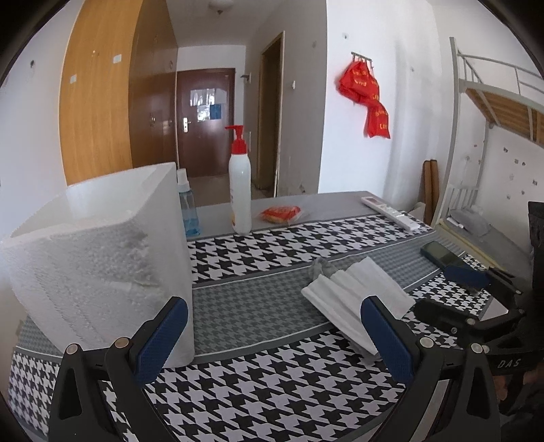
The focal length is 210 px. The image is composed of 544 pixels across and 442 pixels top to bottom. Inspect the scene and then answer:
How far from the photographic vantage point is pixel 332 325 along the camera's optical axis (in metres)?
0.223

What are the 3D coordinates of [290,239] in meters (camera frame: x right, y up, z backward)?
(0.032, -0.006, -0.387)

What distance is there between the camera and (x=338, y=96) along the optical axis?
116.3 centimetres

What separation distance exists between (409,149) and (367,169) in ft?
1.985

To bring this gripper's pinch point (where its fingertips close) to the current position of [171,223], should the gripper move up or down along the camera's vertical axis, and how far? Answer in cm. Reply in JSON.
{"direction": "up", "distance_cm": 4.8}

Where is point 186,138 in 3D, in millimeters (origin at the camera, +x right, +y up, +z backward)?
(-1540, 1731, -3165)

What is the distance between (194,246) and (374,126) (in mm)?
1535

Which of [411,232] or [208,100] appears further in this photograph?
[208,100]

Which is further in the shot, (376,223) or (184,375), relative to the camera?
(376,223)

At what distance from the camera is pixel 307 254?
34.7cm

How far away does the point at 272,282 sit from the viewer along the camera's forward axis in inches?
11.38

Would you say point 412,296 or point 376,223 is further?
point 376,223

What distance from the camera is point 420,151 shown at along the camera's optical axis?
1.640 metres

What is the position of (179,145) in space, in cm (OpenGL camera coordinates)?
(-166.6, 161.8, -317.8)

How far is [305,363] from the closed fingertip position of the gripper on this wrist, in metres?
0.111

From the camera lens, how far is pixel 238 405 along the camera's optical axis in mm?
140

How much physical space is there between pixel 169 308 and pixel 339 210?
48.3 cm

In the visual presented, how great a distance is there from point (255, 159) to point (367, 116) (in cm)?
189.6

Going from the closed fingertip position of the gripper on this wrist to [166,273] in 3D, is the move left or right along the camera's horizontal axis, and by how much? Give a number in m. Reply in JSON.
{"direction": "left", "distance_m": 0.082}

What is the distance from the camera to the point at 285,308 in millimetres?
247

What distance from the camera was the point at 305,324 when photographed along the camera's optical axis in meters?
0.225

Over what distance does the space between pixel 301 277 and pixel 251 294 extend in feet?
0.258

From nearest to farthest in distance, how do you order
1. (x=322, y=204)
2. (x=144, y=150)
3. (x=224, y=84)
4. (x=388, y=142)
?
(x=322, y=204) < (x=144, y=150) < (x=388, y=142) < (x=224, y=84)

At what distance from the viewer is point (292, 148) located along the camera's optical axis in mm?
1766

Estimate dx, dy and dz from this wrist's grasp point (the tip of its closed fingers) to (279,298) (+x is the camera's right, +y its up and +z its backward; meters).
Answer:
(0.008, -0.045, -0.133)

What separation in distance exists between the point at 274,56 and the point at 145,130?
1910mm

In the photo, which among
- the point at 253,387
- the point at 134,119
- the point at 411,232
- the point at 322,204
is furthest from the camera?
the point at 134,119
